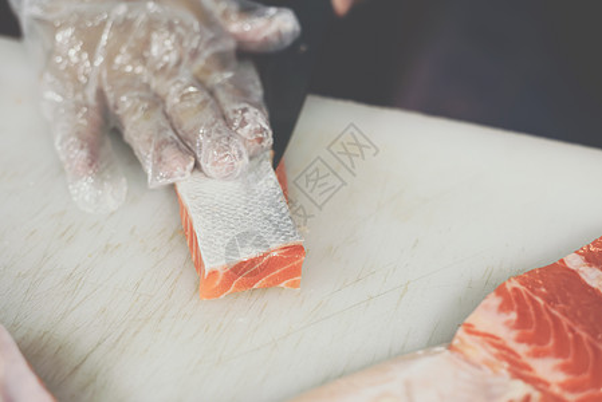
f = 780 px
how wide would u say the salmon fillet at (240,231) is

5.0 cm

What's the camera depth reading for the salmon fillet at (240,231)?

36.6 cm

